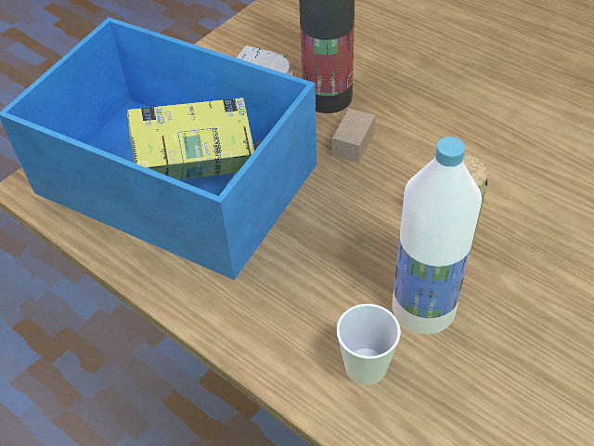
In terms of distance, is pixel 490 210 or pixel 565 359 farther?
pixel 490 210

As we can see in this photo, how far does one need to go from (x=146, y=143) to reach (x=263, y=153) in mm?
180

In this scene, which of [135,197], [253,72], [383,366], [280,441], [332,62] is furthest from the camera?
[280,441]

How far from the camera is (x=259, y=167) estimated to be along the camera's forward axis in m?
1.017

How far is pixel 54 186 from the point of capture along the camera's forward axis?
3.768ft

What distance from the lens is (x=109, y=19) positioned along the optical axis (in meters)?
1.210

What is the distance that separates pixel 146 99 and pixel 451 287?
2.186 feet

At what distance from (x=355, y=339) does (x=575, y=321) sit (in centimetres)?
30.5

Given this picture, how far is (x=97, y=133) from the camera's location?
128.3 centimetres

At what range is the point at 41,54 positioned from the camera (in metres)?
2.558

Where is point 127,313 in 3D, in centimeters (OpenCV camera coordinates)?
(-42.5, 22.7, 186.6)

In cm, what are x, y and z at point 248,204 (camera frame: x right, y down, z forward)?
(-6.7, -2.5, 102.7)

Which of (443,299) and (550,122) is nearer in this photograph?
(443,299)

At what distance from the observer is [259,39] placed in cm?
144.0

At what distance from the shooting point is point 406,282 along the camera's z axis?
945 mm

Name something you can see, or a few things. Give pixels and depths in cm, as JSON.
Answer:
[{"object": "bottle", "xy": [435, 240], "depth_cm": 85.3}, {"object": "cup", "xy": [368, 339], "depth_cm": 98.0}]

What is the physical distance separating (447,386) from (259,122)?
51.3cm

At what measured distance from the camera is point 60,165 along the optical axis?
1090 mm
